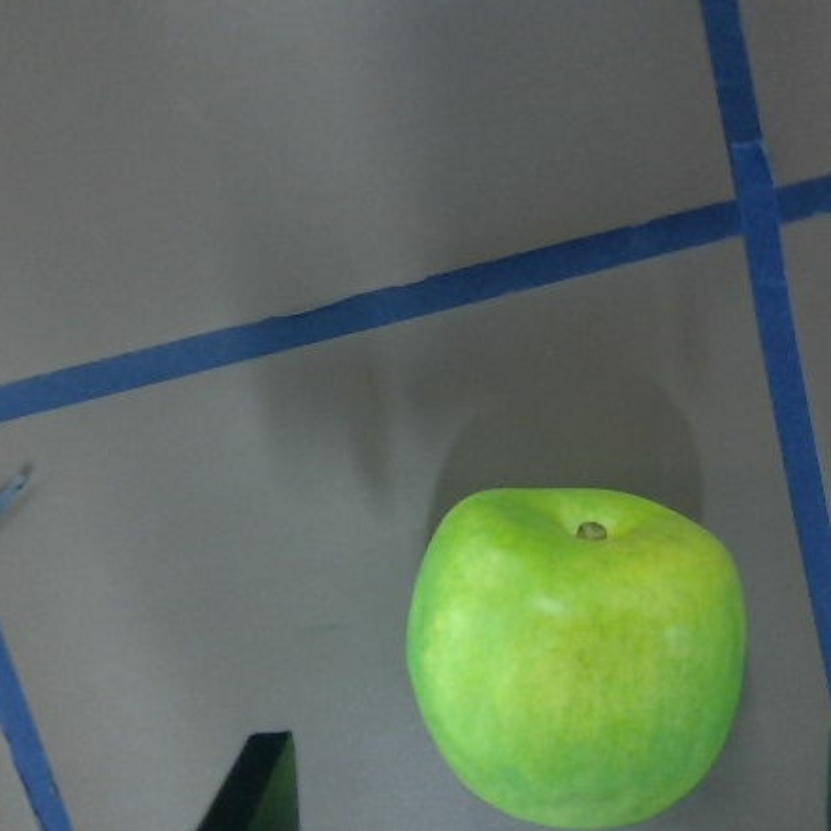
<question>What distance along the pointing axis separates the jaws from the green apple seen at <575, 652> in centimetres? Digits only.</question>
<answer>2.3</answer>
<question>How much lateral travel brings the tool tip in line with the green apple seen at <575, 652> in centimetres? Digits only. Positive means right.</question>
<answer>0.5</answer>
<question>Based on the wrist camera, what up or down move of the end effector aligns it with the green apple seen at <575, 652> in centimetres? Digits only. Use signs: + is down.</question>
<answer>-1.0</answer>
